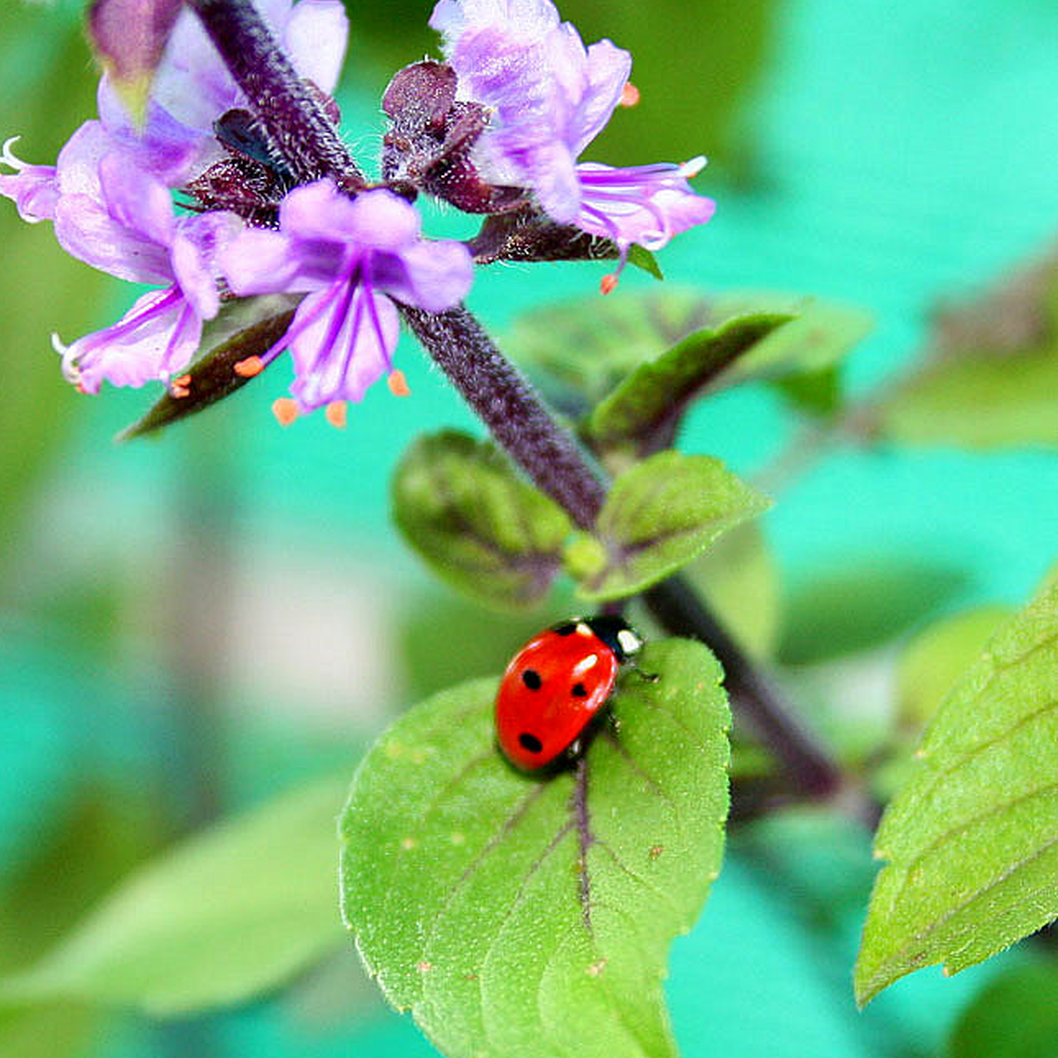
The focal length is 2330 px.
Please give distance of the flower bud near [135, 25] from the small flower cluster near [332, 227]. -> approximately 0.4in
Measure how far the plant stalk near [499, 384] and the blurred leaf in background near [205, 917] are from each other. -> approximately 2.0in
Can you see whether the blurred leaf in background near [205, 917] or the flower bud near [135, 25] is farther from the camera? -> the blurred leaf in background
